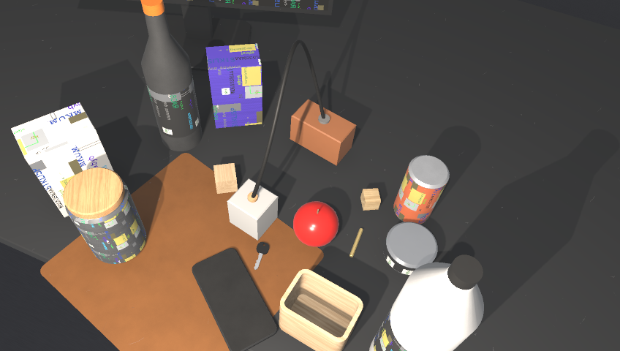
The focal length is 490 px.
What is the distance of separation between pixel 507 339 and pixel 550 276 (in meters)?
0.146

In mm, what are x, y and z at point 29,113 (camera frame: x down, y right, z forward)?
(-119, -541, 947)

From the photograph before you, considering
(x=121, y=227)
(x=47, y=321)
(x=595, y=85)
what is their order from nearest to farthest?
1. (x=121, y=227)
2. (x=595, y=85)
3. (x=47, y=321)

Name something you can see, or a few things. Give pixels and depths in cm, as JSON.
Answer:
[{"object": "block", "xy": [370, 199], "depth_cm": 85.4}, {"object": "can", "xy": [409, 247], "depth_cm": 79.6}, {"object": "jar", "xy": [104, 215], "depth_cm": 67.1}]

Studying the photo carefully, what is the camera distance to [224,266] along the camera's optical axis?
784 millimetres

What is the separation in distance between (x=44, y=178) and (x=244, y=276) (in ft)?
1.101

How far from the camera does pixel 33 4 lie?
113.3cm

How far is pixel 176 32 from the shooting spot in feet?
3.598

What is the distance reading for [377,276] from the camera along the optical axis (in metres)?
0.802

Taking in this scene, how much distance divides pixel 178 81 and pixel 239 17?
0.438 metres

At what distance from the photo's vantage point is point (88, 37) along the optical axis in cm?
108.2

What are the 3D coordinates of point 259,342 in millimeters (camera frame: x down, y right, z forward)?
(245, -75, 721)

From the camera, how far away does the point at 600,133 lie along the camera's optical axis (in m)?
1.022

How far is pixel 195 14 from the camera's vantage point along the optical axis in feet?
3.397

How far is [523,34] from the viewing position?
1197mm

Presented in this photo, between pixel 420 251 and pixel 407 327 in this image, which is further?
pixel 420 251

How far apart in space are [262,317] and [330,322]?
10.4 centimetres
